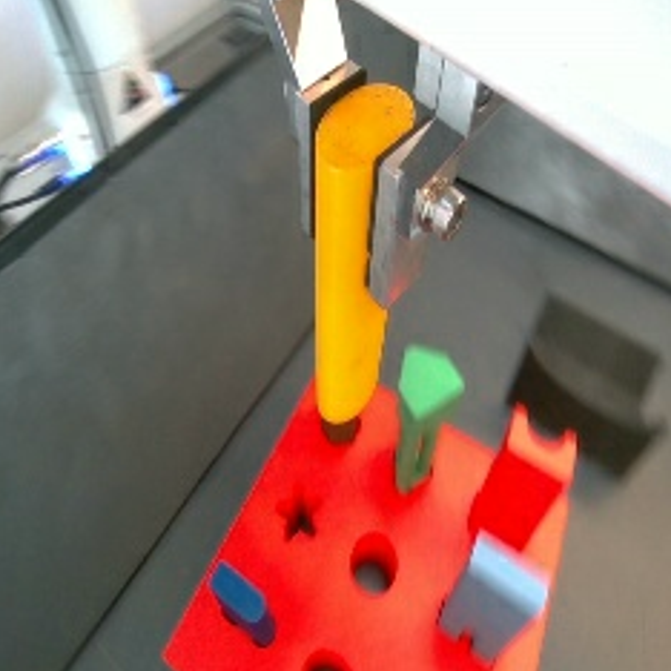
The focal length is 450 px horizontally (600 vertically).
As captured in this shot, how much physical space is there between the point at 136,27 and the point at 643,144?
0.614 meters

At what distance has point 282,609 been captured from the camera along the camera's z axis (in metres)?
0.326

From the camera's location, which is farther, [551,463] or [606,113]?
[551,463]

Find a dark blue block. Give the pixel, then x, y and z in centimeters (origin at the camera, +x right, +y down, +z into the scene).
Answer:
[245, 606], at (-5.7, 12.8, 28.0)

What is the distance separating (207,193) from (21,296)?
6.85 inches

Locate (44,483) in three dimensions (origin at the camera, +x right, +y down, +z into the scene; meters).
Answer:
(-0.226, 0.086, 0.342)

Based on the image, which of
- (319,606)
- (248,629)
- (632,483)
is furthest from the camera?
(632,483)

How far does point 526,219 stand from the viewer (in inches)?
23.79

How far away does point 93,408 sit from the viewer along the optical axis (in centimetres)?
36.6

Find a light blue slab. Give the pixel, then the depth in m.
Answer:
(491, 589), 0.245 m

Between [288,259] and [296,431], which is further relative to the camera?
[288,259]

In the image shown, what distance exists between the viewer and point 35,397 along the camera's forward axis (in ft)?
1.119

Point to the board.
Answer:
(273,531)

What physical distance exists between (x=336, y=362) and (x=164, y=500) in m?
0.295

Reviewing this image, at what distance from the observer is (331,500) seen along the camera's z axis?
0.366m

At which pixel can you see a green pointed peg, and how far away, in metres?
[422, 422], 0.296 metres

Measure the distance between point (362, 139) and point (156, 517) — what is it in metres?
0.357

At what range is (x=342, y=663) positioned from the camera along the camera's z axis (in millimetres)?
318

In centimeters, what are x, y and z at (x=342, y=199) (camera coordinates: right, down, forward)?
(0.2, -2.8, 12.3)

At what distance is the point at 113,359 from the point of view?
14.84 inches

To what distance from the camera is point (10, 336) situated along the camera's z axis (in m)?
0.332
